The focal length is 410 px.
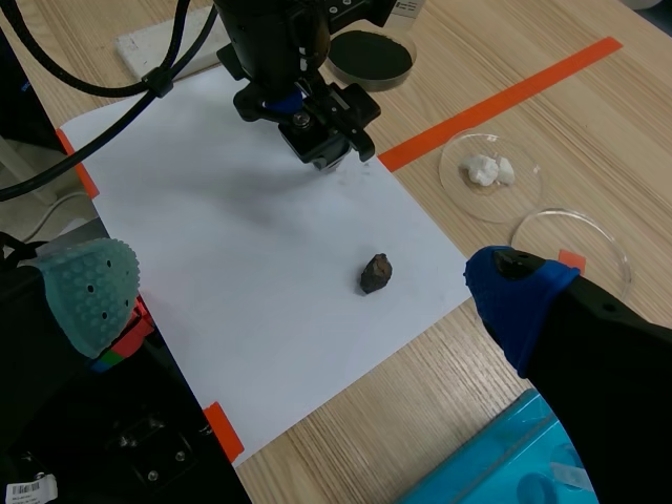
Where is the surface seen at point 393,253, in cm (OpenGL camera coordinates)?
(3.8, -0.3, -31.2)

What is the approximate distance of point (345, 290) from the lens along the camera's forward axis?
11.65 inches

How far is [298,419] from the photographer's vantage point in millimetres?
256

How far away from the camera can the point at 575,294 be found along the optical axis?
0.08 m

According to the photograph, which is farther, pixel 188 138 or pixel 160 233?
pixel 188 138

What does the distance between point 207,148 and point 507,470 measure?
12.41 inches

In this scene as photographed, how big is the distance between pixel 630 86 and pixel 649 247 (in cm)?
19.1

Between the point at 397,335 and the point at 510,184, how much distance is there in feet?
0.55

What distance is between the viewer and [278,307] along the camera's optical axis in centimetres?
28.6

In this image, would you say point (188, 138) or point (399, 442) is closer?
point (399, 442)

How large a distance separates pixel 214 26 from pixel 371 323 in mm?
311

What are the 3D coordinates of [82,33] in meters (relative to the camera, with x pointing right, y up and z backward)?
(-0.247, 0.206, -0.385)

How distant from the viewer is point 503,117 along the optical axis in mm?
383

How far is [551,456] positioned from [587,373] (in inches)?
8.22

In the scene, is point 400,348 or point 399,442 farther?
point 400,348

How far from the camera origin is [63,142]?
0.33 metres

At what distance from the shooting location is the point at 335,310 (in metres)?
0.29

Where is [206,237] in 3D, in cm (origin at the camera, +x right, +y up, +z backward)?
(-10.1, 0.9, -30.4)

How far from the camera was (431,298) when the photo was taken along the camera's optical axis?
0.980 feet

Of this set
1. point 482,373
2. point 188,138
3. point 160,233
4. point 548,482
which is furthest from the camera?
point 188,138

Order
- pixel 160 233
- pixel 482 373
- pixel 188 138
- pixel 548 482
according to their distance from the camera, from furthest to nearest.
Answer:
pixel 188 138 > pixel 160 233 > pixel 482 373 > pixel 548 482

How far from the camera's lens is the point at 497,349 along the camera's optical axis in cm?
28.6

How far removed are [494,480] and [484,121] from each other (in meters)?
0.29
